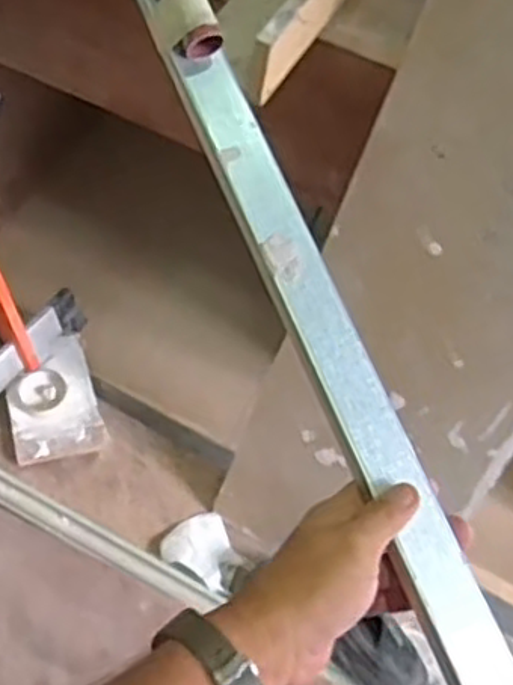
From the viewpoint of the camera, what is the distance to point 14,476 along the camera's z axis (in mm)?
1452

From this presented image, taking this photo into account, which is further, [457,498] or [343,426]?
[457,498]

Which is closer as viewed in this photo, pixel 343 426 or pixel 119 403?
pixel 343 426

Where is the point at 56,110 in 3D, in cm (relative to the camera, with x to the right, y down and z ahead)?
(-36.6, -42.5, 156.6)

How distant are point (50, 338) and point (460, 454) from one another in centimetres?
73.5

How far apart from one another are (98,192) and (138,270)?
0.581 feet

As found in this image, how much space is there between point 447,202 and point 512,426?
1.022 feet

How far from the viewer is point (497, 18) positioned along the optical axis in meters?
0.941

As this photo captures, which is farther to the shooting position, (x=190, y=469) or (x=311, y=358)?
(x=190, y=469)

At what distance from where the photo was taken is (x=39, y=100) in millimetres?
1552

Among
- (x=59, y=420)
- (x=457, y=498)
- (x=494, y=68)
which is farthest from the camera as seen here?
(x=59, y=420)

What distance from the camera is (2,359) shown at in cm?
147.3

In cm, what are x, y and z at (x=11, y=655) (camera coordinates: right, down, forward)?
(-36.2, 45.8, 129.3)

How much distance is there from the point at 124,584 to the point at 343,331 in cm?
97.3

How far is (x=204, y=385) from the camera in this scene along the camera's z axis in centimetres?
178.9

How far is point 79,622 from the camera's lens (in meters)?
1.342

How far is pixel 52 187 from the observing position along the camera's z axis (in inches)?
65.88

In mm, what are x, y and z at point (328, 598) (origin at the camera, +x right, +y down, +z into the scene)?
(32, 120, 436)

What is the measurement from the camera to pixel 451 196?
109.4cm

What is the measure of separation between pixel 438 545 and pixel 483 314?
2.303 feet

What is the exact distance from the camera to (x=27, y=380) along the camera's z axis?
153.3 centimetres

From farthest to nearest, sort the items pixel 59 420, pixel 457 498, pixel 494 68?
pixel 59 420 > pixel 457 498 > pixel 494 68

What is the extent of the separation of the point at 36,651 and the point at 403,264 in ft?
2.517
